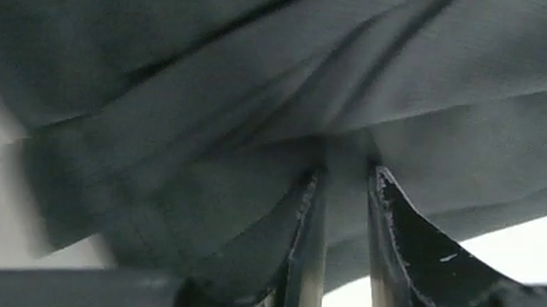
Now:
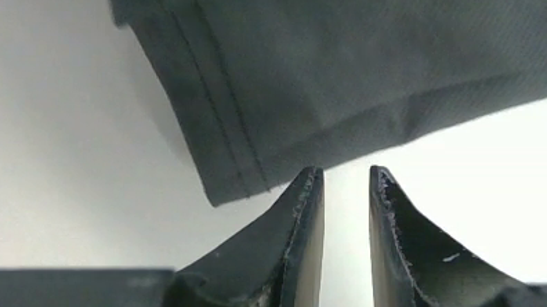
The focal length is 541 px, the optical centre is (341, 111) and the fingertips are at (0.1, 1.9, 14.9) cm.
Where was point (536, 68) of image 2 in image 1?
[517, 198]
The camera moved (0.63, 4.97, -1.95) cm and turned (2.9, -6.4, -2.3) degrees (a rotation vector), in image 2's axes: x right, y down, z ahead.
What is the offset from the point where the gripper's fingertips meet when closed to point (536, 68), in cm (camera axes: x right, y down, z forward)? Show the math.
Same point in image 1: (517, 198)
Lens distortion: small
Without the rotation = (517, 198) rotated by (-2.9, 6.4, 2.3) degrees = (584, 240)
Parallax in y = 240 − 68 = 172 px
Pixels from centre = 240 − 111 = 129 px
Depth = (focal length × move down − pixels from centre × move ahead) ÷ parallax = (541 × 4.97 − 129 × (-1.95)) ÷ 172 = (2688.77 − (-251.55)) ÷ 172 = 2940.32 ÷ 172 = 17.1 cm
Right of the camera = (x − centre x) × depth ÷ focal length = (536 − 341) × 17.1 ÷ 541 = 6.2 cm
Down from the camera = (y − centre y) × depth ÷ focal length = (68 − 111) × 17.1 ÷ 541 = -1.4 cm
Offset = (right, down, depth) − fingertips = (6.2, -1.4, 17.1) − (0.1, 1.9, 14.9) = (6.1, -3.3, 2.2) cm
If I closed now, would that point be between the fingertips? no
